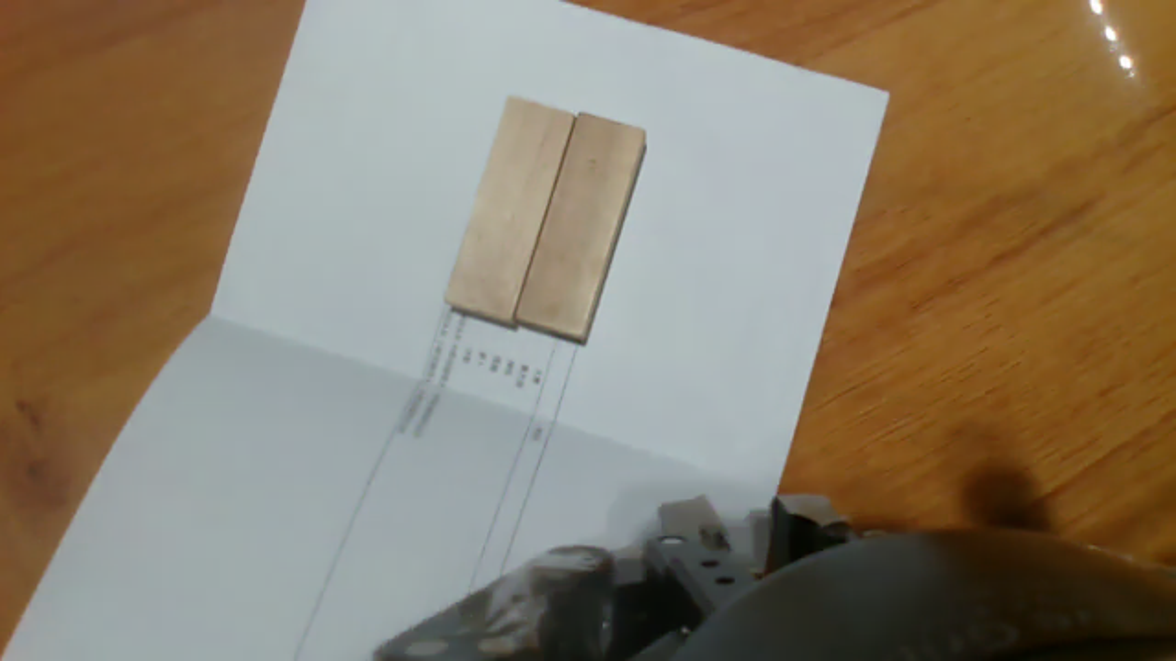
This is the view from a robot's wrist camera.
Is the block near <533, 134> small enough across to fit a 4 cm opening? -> Yes.
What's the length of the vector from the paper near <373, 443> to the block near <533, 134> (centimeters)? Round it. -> ~12 cm
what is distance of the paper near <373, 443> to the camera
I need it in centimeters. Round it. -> The camera is 29 cm from the paper near <373, 443>.
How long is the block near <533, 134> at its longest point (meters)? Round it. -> Around 0.08 m, longest side.
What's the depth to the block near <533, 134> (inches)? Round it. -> 11 in.
